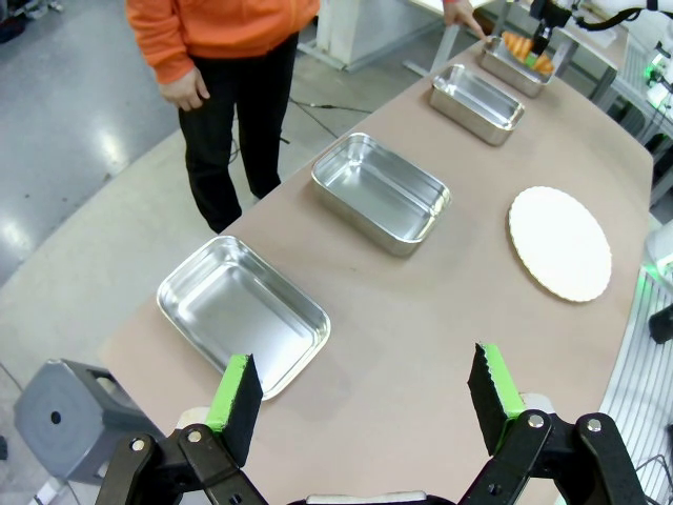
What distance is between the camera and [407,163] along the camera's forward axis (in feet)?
1.80

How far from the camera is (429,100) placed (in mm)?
688

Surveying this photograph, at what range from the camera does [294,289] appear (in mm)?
433

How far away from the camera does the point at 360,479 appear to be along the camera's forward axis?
388 millimetres

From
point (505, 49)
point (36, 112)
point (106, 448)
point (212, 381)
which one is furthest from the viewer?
point (36, 112)

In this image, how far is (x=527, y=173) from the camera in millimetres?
653

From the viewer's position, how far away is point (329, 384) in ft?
1.44

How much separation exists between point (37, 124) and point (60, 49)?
3.175 ft

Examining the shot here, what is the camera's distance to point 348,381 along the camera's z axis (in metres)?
0.44

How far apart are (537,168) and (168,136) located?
1.73 meters

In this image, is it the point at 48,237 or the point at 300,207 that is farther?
the point at 48,237

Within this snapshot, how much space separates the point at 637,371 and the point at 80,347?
179.9 centimetres

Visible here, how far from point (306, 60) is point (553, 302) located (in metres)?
2.12

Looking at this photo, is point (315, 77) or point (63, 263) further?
point (315, 77)

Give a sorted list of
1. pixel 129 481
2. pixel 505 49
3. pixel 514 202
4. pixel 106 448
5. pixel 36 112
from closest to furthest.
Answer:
1. pixel 129 481
2. pixel 514 202
3. pixel 106 448
4. pixel 505 49
5. pixel 36 112

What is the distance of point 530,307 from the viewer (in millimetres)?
518

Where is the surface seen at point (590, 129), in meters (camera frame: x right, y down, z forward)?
(0.641, -0.323, 0.775)

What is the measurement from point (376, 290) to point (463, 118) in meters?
0.39

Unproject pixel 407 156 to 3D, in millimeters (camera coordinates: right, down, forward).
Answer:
(121, -174, 628)

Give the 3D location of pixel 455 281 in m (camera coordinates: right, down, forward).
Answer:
(0.170, 0.033, 0.525)

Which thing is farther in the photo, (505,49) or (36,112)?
(36,112)

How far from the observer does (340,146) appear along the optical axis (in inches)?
21.75

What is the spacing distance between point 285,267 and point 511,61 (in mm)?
821
